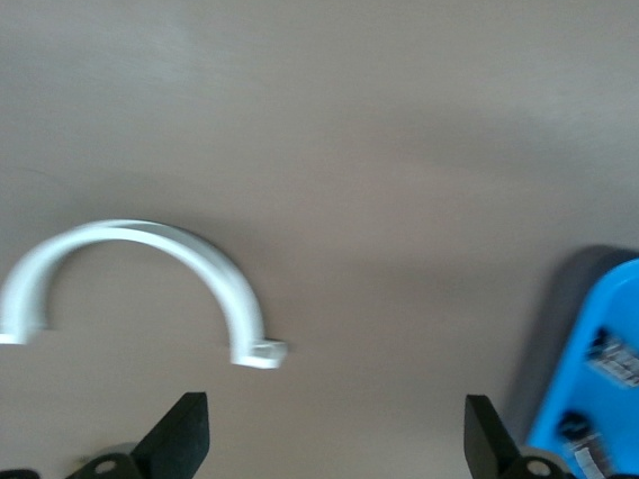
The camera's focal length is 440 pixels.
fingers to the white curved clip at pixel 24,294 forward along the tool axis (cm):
12.7
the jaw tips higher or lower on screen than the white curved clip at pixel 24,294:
lower
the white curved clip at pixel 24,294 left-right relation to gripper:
left
